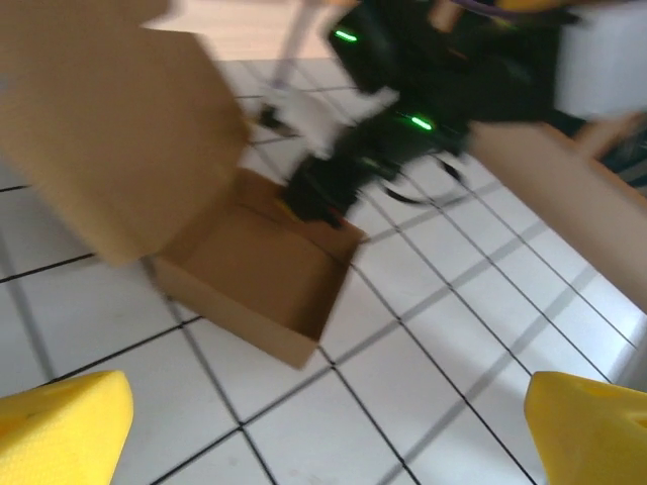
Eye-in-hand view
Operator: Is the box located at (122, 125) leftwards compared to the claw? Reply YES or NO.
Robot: YES
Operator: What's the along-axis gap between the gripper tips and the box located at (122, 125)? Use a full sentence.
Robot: Only counting the approach direction, the box located at (122, 125) is forward of the fingertip plane by 251 millimetres.
